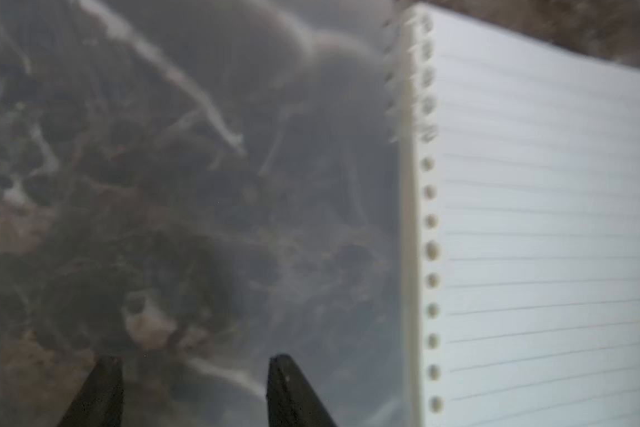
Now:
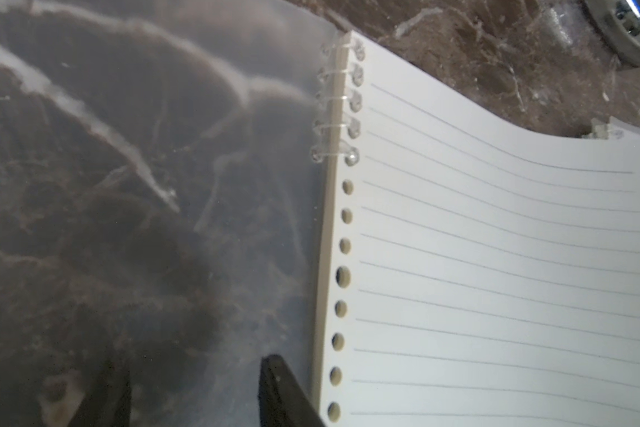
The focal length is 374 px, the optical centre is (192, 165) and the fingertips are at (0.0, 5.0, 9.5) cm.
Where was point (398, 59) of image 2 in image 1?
[467, 21]
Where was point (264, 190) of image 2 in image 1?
[325, 141]
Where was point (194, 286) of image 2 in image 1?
[257, 225]
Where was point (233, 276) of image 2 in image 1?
[294, 219]
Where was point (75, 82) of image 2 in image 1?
[154, 29]
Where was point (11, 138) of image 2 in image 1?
[99, 79]
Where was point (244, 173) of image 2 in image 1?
[307, 124]
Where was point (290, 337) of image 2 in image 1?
[346, 281]
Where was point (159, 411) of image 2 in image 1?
[224, 332]
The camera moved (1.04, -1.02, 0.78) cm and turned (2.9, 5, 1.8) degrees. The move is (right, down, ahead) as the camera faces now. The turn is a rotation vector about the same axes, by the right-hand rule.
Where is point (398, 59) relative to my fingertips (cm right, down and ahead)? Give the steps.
In image 1: (467, 21)
Lens distortion: small, but non-square pixels can throw off triangulation
Depth by eye ≈ 16.3 cm
Right of the camera ≈ 9.0 cm
Down from the camera ≈ -4.3 cm
From the fingertips = (right, down, depth) − fingertips = (9.0, -4.3, 16.3) − (0.0, 5.0, 9.5) = (9.0, -9.3, 6.8) cm
Between the fingers? no
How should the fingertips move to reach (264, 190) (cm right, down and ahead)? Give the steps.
In image 1: (325, 141)
Lens distortion: small, but non-square pixels can throw off triangulation
Depth by eye ≈ 12.6 cm
Right of the camera = (x − centre x) × depth / focal length = (264 − 192) × 12.6 / 374 = 2.4 cm
Down from the camera = (y − centre y) × depth / focal length = (190 − 165) × 12.6 / 374 = 0.8 cm
From the fingertips = (right, down, depth) − fingertips = (2.4, 0.8, 12.6) − (0.0, 5.0, 9.5) = (2.4, -4.2, 3.1) cm
Between the fingers? no
